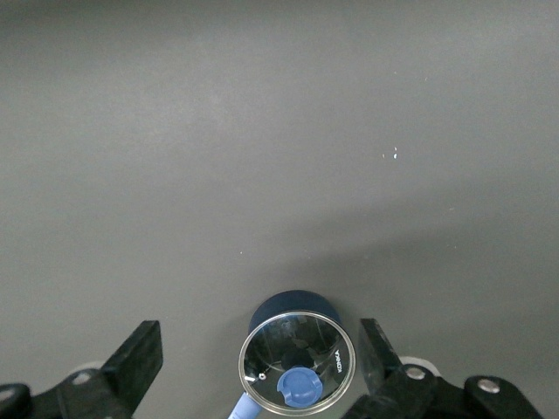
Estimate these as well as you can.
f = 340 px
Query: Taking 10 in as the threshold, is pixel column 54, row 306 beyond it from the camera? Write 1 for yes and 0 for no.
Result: 1
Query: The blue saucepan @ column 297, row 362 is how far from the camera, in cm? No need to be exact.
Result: 48 cm, roughly.
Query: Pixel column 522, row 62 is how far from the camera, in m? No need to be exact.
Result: Approximately 0.50 m.
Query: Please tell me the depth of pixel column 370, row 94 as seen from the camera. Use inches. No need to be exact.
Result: 20 in.
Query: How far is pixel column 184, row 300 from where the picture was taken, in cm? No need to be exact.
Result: It's about 56 cm away.
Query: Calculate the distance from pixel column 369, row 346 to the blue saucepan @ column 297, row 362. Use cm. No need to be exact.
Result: Best guess: 38 cm.
